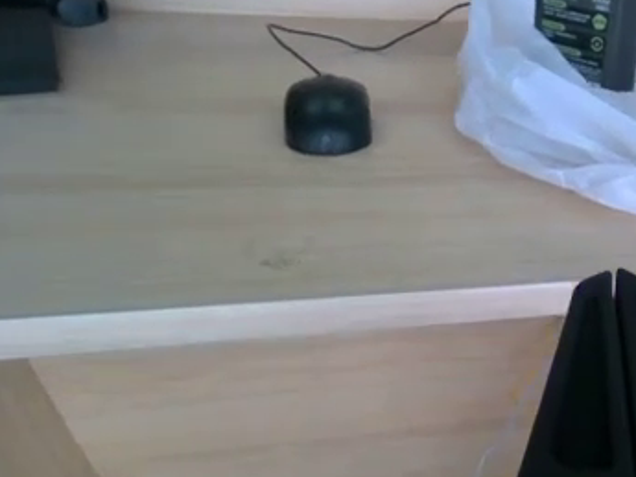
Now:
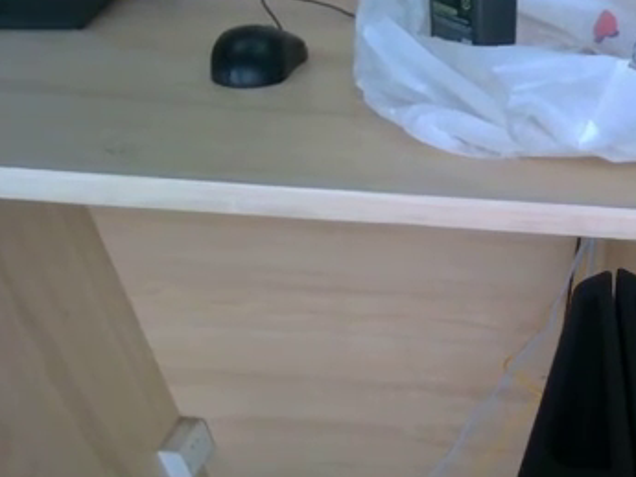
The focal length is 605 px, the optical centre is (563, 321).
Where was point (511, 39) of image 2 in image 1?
[631, 79]
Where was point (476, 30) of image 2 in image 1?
[606, 72]
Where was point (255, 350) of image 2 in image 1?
[218, 427]
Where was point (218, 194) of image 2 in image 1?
[431, 301]
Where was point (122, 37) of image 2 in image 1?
[112, 96]
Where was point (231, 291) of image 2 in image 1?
[189, 366]
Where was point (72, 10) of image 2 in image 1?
[30, 65]
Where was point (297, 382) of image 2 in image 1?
[270, 452]
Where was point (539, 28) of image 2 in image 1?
hidden
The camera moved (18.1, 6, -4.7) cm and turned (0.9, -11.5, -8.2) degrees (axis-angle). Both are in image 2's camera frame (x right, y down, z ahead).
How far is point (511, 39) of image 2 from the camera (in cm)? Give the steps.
Match in image 1: (631, 79)
Lens distortion: small
Without the rotation = (631, 79) rotated by (-0.9, 11.5, 8.2) degrees = (793, 100)
Parallax in x = 793 − 511 = 282 px
Pixels from centre = 793 − 563 = 230 px
Depth = (focal length × move right − pixels from centre × move ahead) / parallax = (605 × 18.1 − 230 × (-4.7)) / 282 = (10950.5 − (-1081)) / 282 = 12031.5 / 282 = 42.7 cm
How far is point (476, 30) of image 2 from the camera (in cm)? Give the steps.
Match in image 1: (606, 72)
Lens distortion: small
Without the rotation = (606, 72) rotated by (-0.9, 11.5, 8.2) degrees = (767, 91)
Parallax in x = 767 − 476 = 291 px
Pixels from centre = 767 − 563 = 204 px
Depth = (focal length × move right − pixels from centre × move ahead) / parallax = (605 × 18.1 − 204 × (-4.7)) / 291 = (10950.5 − (-958.8)) / 291 = 11909.3 / 291 = 40.9 cm
